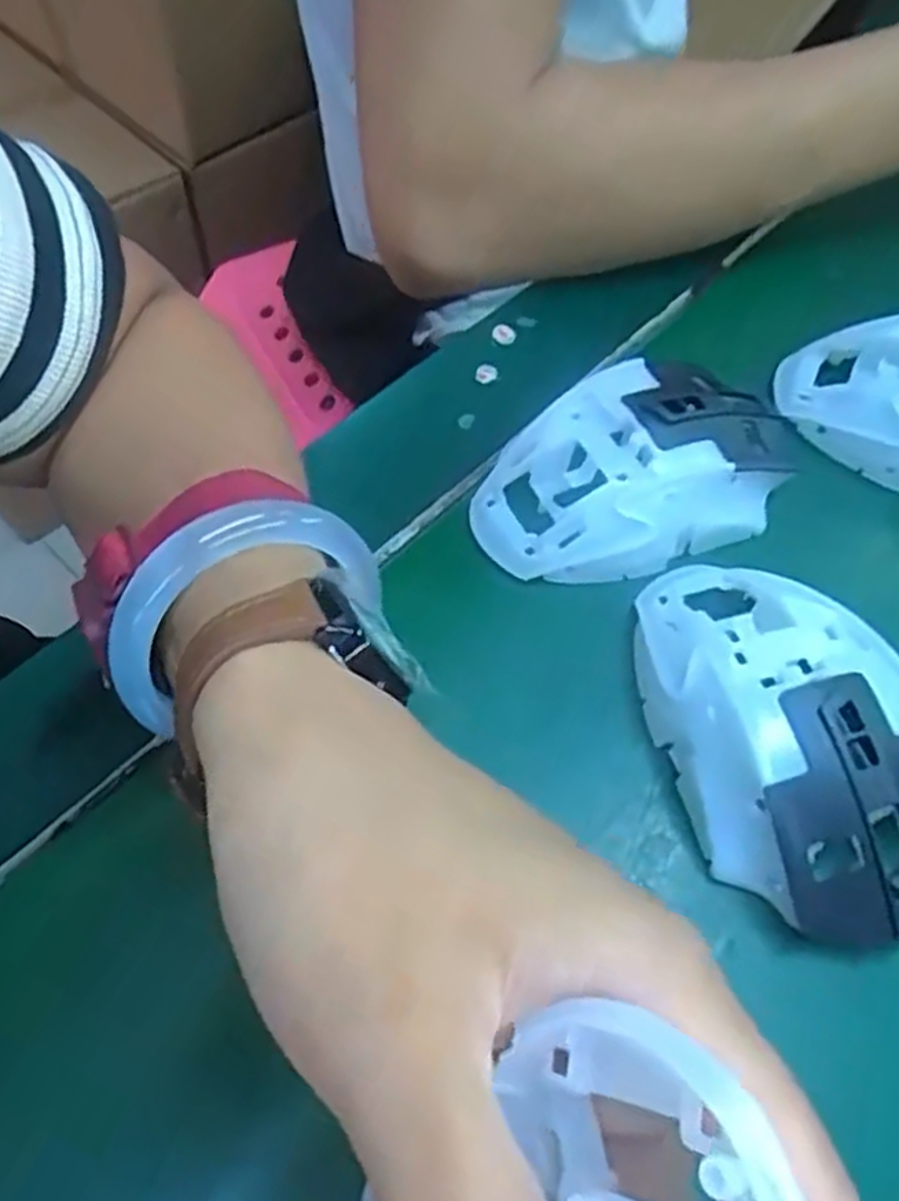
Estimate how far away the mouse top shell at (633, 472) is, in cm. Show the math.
Endpoints: (471, 534), (777, 416)
Physical span ≈ 11.1 cm
Span in pixels = √((777 - 471)² + (534 - 416)²) = 328 px
Focal length ≈ 890 px
Depth = focal length × physical span / span in pixels = 890 × 11.1 / 328 = 30.1 cm
